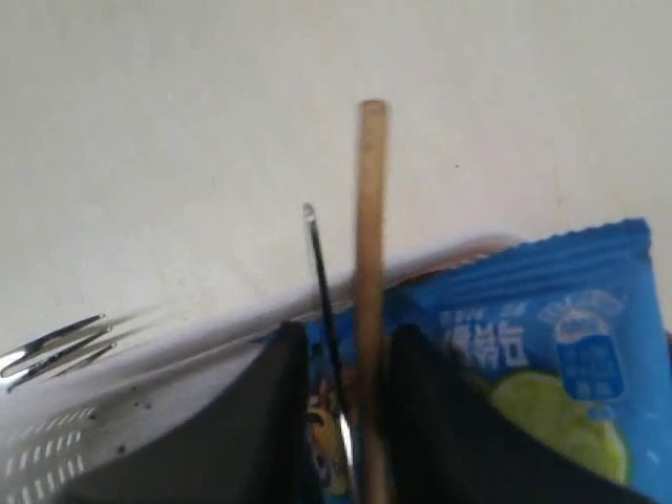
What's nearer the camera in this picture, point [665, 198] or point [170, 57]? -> Point [170, 57].
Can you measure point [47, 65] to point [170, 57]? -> 4.5 centimeters.
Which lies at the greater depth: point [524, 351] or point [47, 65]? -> Point [47, 65].
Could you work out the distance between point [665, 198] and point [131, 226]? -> 23.7 centimeters.
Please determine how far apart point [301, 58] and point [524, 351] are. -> 16.5 centimeters.
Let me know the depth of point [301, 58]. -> 22.1 centimeters.
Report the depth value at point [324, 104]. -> 22.0 centimeters.
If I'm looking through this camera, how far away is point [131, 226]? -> 19.6 centimeters.
